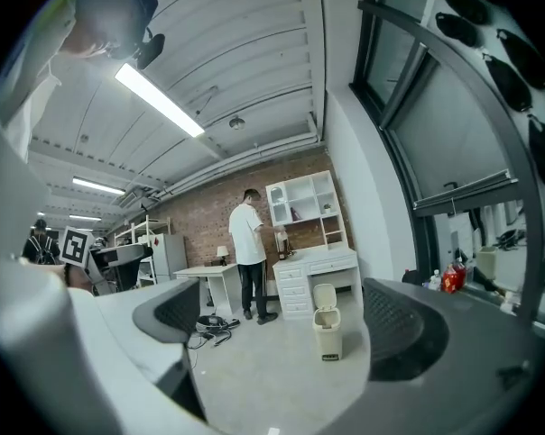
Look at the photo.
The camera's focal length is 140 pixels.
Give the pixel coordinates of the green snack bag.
I can't find the green snack bag in this picture.
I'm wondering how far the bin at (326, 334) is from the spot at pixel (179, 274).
8 feet
